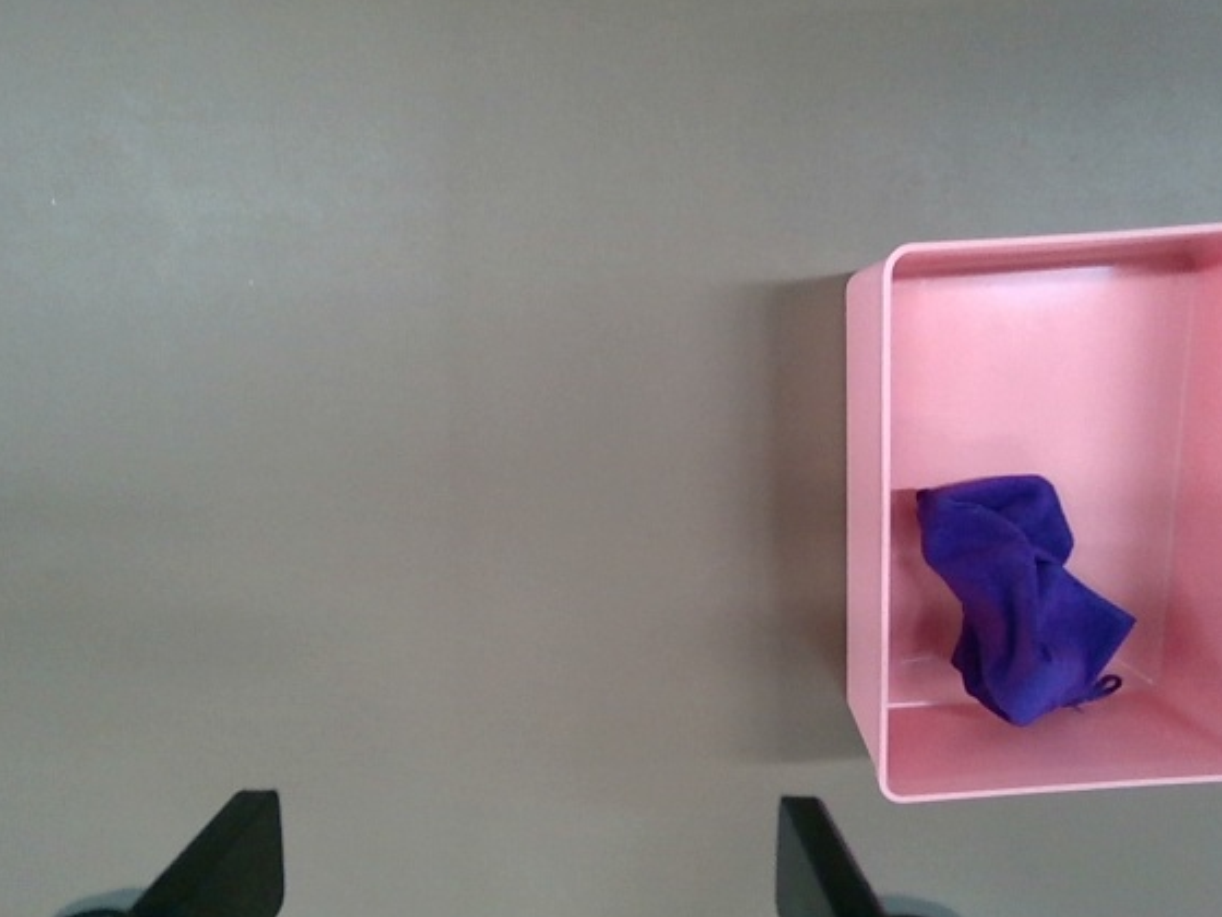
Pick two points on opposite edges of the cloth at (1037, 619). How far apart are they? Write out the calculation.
Physical span ≈ 15.1 cm
Endpoints: (998, 476), (1061, 708)
Span in pixels = √((1061 − 998)² + (708 − 476)²) = 240 px
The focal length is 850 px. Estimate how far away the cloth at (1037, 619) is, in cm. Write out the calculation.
Depth = focal length × physical span / span in pixels = 850 × 15.1 / 240 = 53.5 cm
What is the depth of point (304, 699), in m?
0.595
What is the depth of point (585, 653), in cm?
58.8
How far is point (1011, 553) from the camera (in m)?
0.526
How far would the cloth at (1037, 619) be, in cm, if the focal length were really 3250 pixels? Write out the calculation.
Depth = focal length × physical span / span in pixels = 3250 × 15.1 / 240 = 204.5 cm
